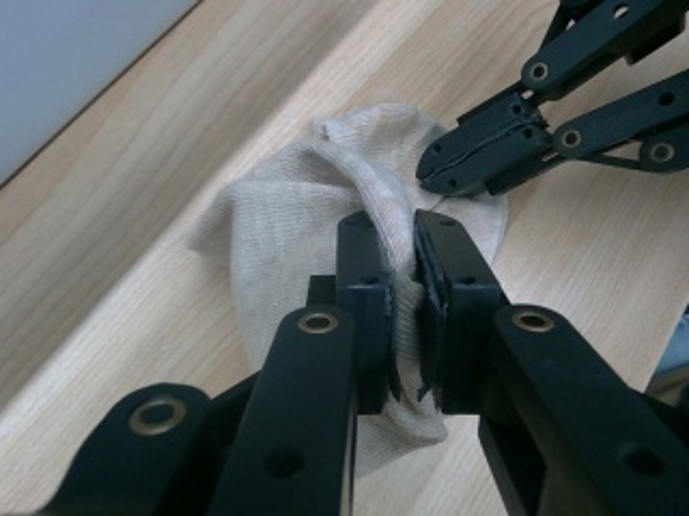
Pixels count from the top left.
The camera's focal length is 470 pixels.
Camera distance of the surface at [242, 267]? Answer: ~13.0 cm
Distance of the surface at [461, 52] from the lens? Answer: ~18.5 cm
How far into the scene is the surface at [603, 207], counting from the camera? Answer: ~18.7 cm
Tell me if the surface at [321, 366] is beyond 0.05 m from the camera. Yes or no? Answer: yes
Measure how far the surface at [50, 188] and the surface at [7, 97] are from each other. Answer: ~2.8 cm
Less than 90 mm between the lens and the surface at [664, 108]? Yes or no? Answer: no
